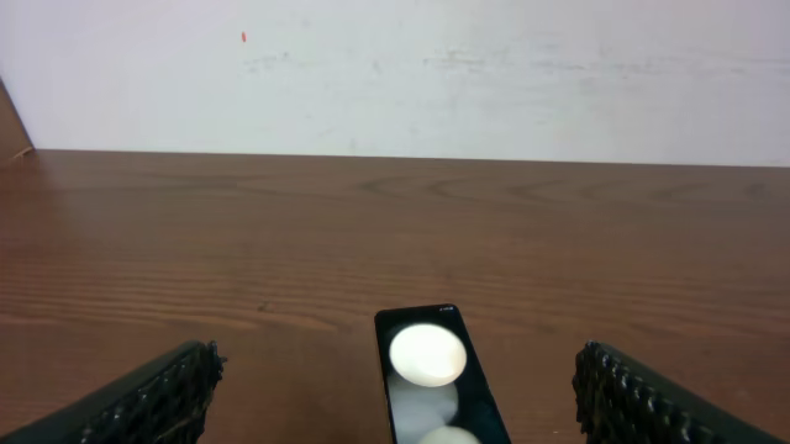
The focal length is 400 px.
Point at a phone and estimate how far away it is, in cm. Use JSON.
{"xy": [442, 411], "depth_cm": 25.6}
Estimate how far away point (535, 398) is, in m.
0.27
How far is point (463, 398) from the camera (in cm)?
26.4
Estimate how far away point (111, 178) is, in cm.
53.7
